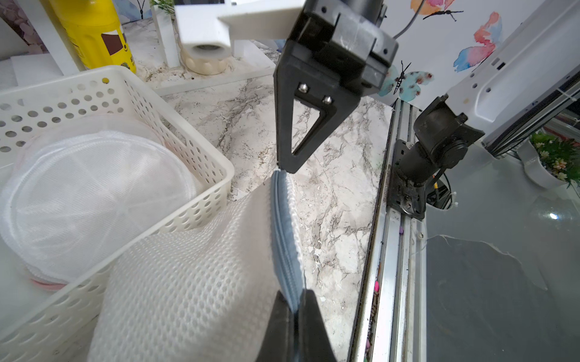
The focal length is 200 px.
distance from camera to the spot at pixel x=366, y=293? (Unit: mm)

Maybe 286mm.

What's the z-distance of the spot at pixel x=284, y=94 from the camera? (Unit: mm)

Close to 137mm.

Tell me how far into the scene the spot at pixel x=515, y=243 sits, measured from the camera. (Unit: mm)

Somewhere near 412mm.

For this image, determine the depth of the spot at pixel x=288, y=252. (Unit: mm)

It's roughly 94mm from the lens.

